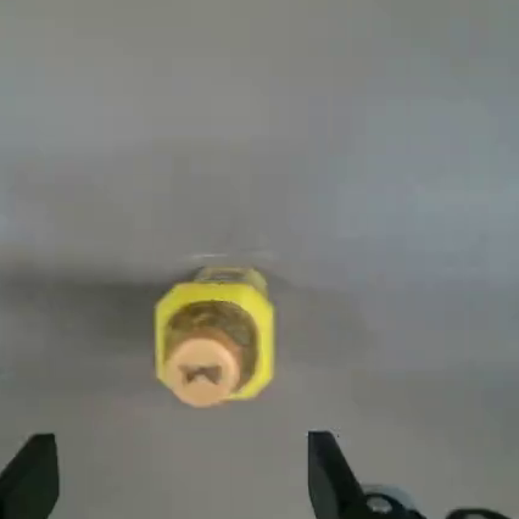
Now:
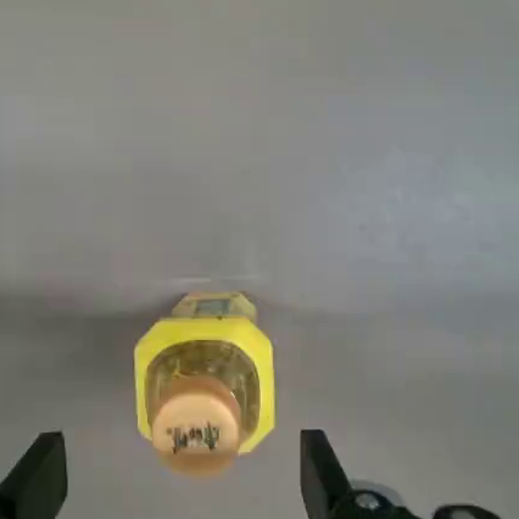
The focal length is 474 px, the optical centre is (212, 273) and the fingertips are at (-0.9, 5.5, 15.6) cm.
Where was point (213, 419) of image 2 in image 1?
[218, 361]
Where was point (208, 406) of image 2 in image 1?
[215, 351]
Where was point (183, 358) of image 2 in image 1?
[196, 315]
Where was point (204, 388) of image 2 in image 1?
[212, 337]
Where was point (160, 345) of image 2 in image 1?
[177, 303]
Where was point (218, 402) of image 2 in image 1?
[222, 348]
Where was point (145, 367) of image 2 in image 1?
[164, 320]
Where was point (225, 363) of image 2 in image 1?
[232, 321]
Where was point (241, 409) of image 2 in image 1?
[243, 359]
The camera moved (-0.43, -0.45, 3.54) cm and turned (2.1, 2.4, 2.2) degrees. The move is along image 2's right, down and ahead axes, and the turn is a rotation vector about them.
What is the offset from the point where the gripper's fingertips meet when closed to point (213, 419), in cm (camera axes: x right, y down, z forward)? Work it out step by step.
Match in image 1: (218, 361)
Lens distortion: small
Without the rotation = (218, 361) rotated by (-2.1, -2.4, -2.2) degrees = (202, 379)
Shift in y = 379 − 419 = -40 px
Pixels from centre = 379 − 273 = 106 px
Depth = (focal length × move down − pixels from centre × move ahead) ÷ shift = (474 × (-0.45) − 106 × 3.54) ÷ (-40) = (-213.3 − 375.24) ÷ (-40) = -588.54 ÷ (-40) = 14.7 cm
Right of the camera = (x − centre x) × depth ÷ focal length = (213 − 212) × 14.7 ÷ 474 = 0.0 cm
Down from the camera = (y − centre y) × depth ÷ focal length = (419 − 273) × 14.7 ÷ 474 = 4.5 cm
From the fingertips = (right, down, depth) − fingertips = (0.0, 4.5, 14.7) − (-0.9, 5.5, 15.6) = (0.9, -1.0, -0.9) cm
Would the fingertips close on that exact spot? yes
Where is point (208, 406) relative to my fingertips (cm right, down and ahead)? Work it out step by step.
Match in image 1: (215, 351)
Lens distortion: small
Without the rotation = (215, 351) rotated by (-2.1, -2.4, -2.2) degrees = (198, 369)
Shift in y = 369 − 406 = -37 px
Pixels from centre = 369 − 273 = 96 px
Depth = (focal length × move down − pixels from centre × move ahead) ÷ shift = (474 × (-0.45) − 96 × 3.54) ÷ (-37) = (-213.3 − 339.84) ÷ (-37) = -553.14 ÷ (-37) = 14.9 cm
Right of the camera = (x − centre x) × depth ÷ focal length = (208 − 212) × 14.9 ÷ 474 = -0.1 cm
Down from the camera = (y − centre y) × depth ÷ focal length = (406 − 273) × 14.9 ÷ 474 = 4.2 cm
From the fingertips = (right, down, depth) − fingertips = (-0.1, 4.2, 14.9) − (-0.9, 5.5, 15.6) = (0.8, -1.3, -0.7) cm
Would the fingertips close on that exact spot? maybe
